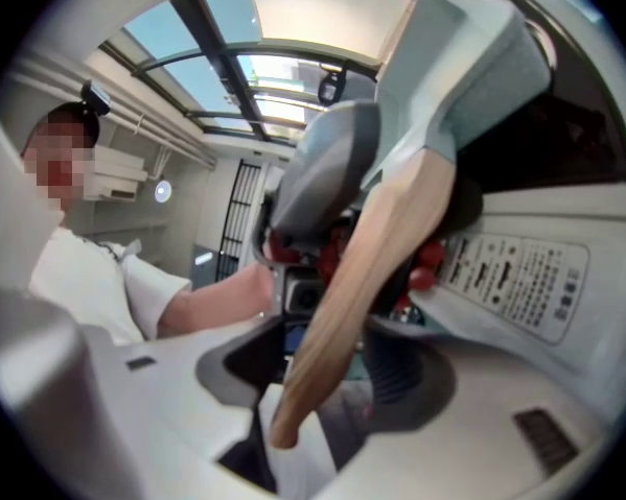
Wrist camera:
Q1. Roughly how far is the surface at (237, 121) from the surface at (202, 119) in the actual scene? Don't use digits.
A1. one hundred six centimetres

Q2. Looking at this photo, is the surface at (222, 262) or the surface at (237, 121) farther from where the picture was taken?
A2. the surface at (222, 262)

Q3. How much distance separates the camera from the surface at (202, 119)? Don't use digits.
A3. two hundred sixty-nine centimetres

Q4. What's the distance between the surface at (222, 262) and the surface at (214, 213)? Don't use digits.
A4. one hundred sixty-eight centimetres

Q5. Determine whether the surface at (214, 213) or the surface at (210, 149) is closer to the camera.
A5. the surface at (210, 149)

